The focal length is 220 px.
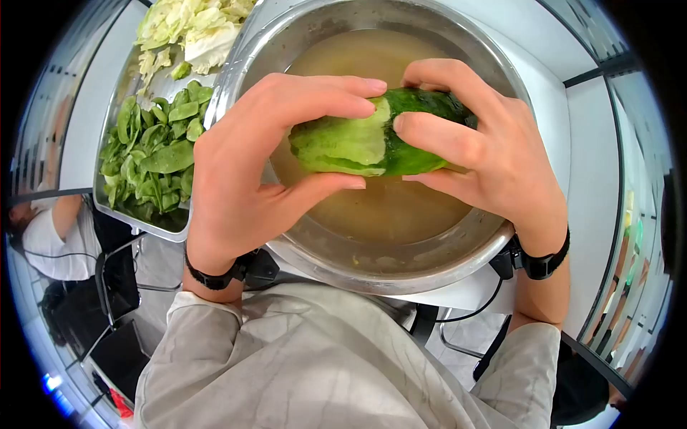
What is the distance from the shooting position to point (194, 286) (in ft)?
0.84

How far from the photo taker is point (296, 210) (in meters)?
0.14

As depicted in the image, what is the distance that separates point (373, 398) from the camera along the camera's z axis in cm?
16.4

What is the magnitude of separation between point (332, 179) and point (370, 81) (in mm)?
66

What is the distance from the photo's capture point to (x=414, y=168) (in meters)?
0.14

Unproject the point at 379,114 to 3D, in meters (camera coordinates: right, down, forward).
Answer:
(0.021, -0.060, 0.110)

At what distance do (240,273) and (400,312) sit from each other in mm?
341

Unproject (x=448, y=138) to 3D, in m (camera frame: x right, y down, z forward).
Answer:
(0.047, -0.038, 0.084)

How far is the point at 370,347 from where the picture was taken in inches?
10.70

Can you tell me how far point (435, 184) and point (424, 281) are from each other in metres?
0.08

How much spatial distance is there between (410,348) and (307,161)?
0.758ft

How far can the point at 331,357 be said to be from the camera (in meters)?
0.21

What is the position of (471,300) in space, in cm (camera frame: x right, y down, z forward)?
(19.2, 11.5, 27.4)

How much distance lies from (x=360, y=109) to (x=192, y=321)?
0.973 feet

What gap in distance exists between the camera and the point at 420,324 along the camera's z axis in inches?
15.11

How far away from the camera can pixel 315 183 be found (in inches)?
5.47

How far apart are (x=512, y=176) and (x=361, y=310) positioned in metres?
0.26

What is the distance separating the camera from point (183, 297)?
9.68 inches
